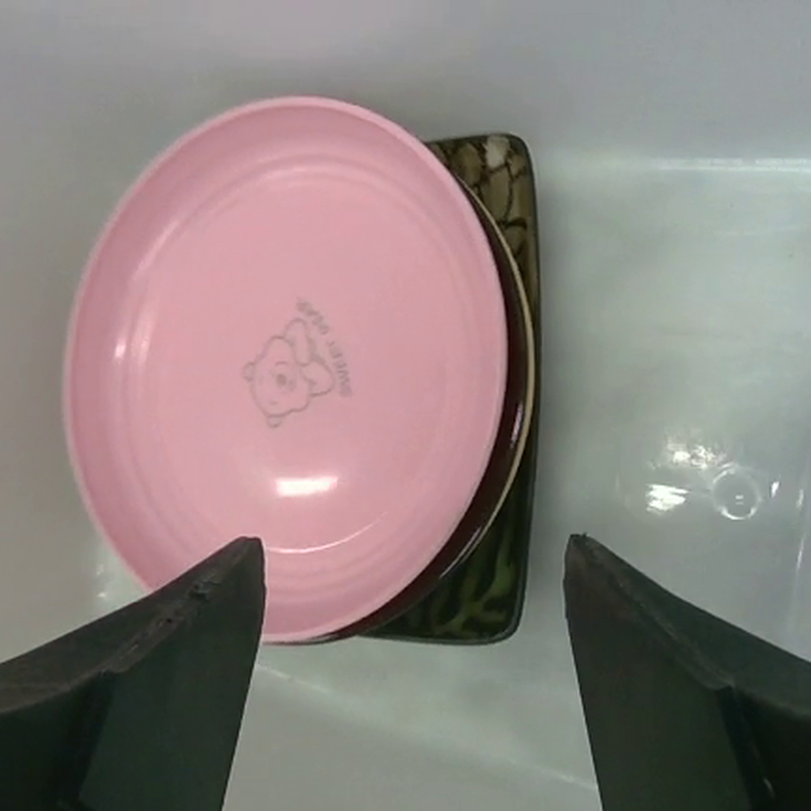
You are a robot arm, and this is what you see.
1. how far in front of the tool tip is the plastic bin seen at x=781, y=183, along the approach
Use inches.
6.0 in.
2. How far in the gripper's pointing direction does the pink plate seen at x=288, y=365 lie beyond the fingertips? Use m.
0.135 m.
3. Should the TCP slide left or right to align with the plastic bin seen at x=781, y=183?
Right.
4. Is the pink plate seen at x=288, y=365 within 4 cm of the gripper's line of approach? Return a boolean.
False
